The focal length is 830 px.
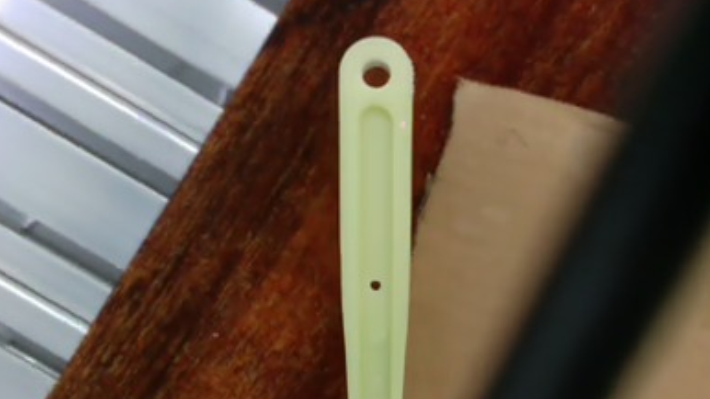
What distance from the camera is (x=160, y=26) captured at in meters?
0.319

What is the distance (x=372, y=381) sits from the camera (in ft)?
0.542

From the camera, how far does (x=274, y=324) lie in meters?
0.309

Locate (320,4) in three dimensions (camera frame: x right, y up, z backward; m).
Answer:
(-0.013, 0.072, -0.316)

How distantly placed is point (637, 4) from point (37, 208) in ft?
0.776

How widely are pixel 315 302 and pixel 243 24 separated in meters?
0.107

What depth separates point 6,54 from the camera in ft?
1.049

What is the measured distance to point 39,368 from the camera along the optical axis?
0.311 m

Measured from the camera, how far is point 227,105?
1.034 ft

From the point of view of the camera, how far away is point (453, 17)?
0.315 metres

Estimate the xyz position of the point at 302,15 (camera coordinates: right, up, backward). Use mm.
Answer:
(-19, 68, -316)

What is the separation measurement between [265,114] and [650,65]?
0.144 meters

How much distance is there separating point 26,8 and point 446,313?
193 millimetres

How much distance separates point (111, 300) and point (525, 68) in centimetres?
17.7

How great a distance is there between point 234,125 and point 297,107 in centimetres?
2.4

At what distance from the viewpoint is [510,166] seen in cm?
30.7

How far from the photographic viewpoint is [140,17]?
31.9 centimetres

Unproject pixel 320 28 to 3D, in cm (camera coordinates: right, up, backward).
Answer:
(-1.3, 6.4, -31.6)
